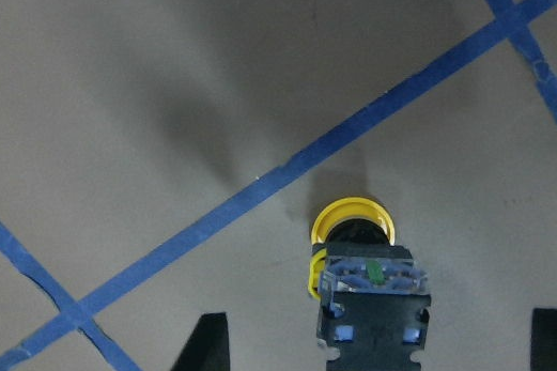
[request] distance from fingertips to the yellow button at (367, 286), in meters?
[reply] 0.011 m
